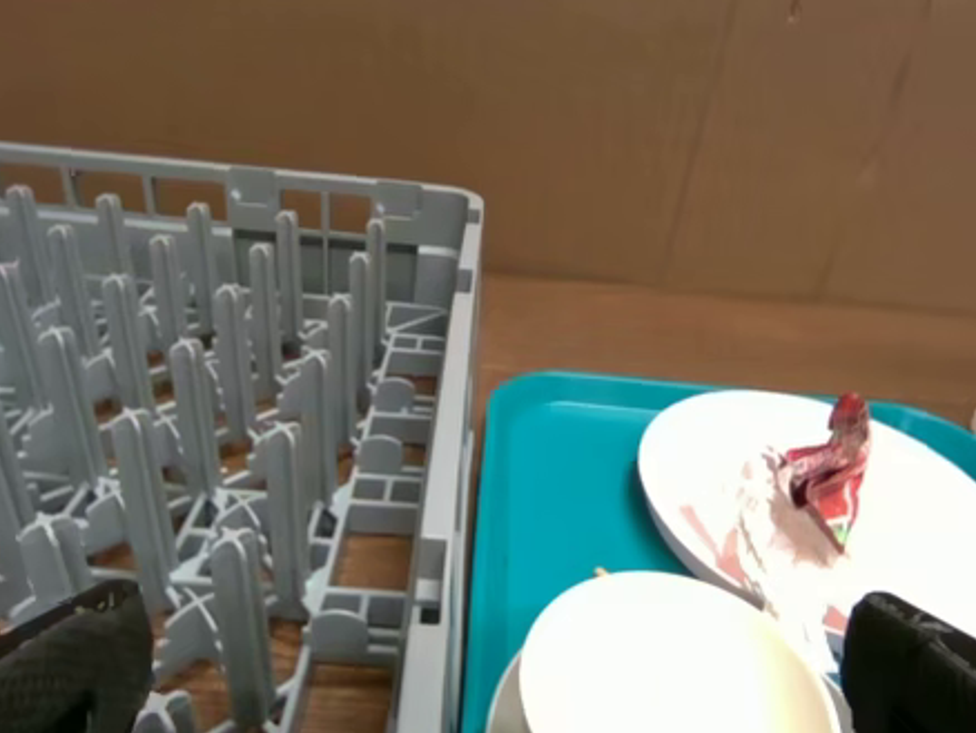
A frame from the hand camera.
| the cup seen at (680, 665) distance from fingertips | 0.114 m |
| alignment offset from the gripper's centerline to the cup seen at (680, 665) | right: 0.048 m / down: 0.082 m |
